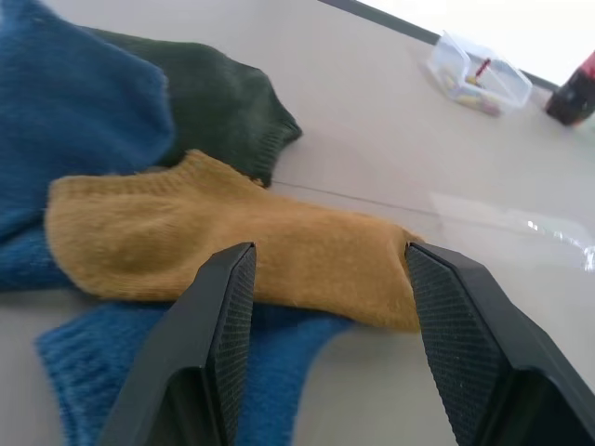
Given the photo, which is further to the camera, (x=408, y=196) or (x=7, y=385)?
(x=408, y=196)

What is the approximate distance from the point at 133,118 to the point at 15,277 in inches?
3.53

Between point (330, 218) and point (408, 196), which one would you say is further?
point (408, 196)

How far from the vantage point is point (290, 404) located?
0.12 meters

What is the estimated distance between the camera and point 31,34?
154 millimetres

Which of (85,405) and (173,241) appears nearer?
(85,405)

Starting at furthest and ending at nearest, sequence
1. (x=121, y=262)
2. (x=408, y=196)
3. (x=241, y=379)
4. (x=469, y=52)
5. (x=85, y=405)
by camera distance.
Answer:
(x=469, y=52)
(x=408, y=196)
(x=121, y=262)
(x=85, y=405)
(x=241, y=379)

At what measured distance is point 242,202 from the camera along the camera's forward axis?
179 millimetres

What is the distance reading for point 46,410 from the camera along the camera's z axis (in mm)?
109

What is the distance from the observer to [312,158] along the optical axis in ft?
0.87

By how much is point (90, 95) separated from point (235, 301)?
0.463ft

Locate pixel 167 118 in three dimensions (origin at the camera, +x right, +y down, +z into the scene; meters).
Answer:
(-0.069, -0.056, 0.190)

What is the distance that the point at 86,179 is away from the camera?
148mm

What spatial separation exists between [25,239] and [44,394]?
0.182 ft

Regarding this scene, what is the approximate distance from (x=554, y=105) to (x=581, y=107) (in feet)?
0.11

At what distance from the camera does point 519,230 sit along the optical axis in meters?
0.30

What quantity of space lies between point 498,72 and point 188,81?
0.47 m

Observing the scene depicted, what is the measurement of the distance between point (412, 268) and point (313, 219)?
0.237ft

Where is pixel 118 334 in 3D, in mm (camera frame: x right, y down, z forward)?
(-59, 36, 118)

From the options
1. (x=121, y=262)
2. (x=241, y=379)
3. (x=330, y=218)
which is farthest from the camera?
(x=330, y=218)

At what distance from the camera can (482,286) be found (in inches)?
2.84

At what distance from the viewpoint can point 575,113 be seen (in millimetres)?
552

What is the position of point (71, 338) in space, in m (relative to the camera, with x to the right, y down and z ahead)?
(-0.072, 0.036, 0.114)
